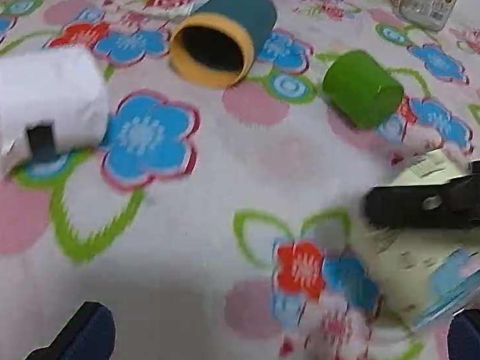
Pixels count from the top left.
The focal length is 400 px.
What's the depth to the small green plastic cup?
approximately 29.5 centimetres
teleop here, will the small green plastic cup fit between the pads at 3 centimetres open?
no
